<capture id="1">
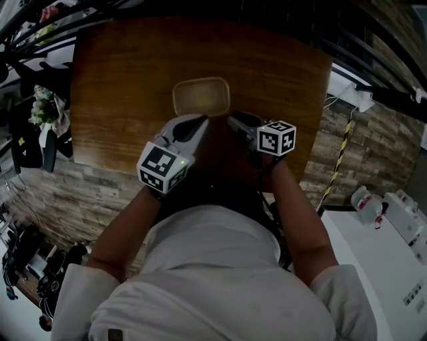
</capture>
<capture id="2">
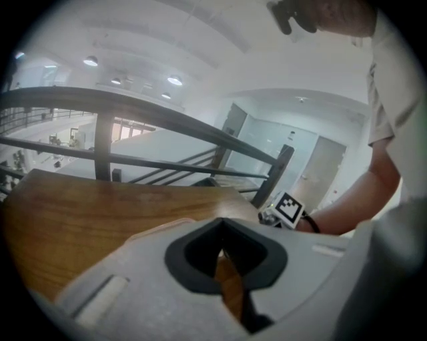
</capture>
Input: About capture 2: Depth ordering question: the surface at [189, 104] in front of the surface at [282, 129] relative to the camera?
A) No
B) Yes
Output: A
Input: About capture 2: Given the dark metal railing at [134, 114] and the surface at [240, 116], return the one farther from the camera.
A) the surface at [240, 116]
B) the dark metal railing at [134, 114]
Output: A
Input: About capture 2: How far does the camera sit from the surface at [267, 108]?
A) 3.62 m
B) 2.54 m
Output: A
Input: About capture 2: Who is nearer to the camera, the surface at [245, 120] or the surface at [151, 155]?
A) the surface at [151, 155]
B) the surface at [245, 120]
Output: A
